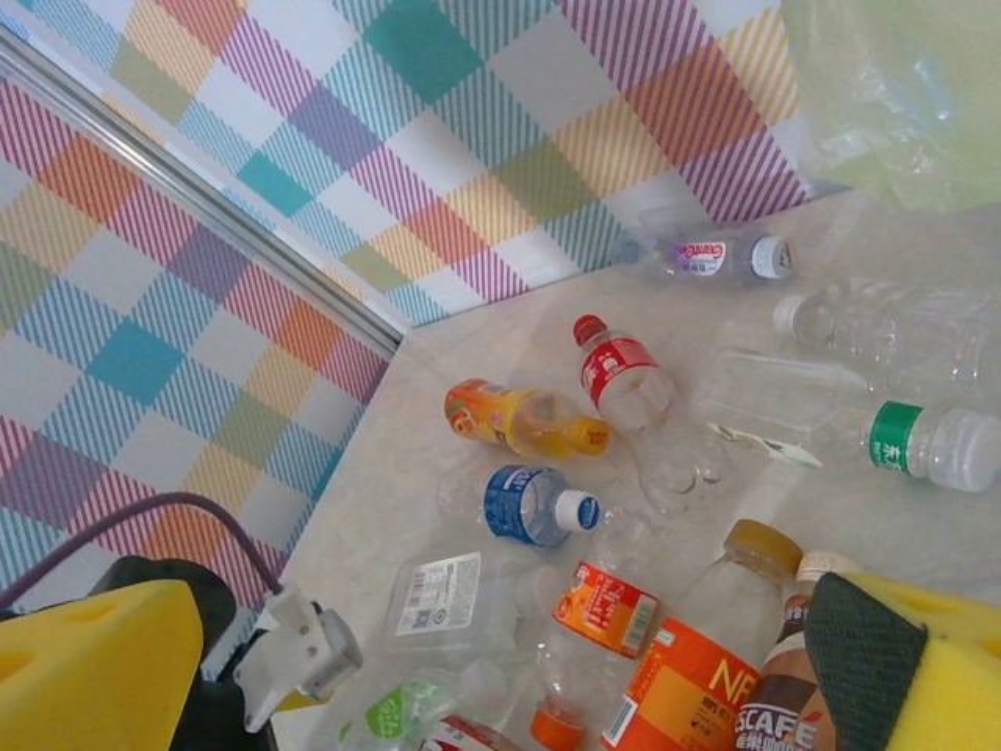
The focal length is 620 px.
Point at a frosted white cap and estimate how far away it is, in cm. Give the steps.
Position in the image: (964, 449)
Endpoints: (957, 489), (974, 411)
Span in the image = √((974 - 957)² + (489 - 411)²) = 80 px
Actual span ≈ 3.9 cm
Distance = focal length × actual span / span in the image = 620 × 3.9 / 80 = 30.2 cm
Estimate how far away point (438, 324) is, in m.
0.932
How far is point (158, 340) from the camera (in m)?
0.823
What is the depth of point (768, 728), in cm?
27.2
